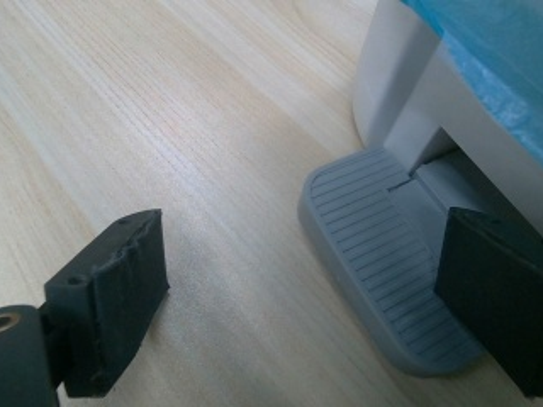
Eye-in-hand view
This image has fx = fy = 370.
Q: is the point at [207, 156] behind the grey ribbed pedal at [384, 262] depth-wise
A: yes
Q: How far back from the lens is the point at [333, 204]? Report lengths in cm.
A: roughly 11.7 centimetres
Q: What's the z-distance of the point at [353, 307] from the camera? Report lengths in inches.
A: roughly 4.3 inches
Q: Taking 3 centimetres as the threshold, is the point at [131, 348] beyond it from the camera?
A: yes
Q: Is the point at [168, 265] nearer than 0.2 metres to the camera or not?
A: yes
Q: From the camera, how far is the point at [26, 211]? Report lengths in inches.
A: roughly 4.4 inches
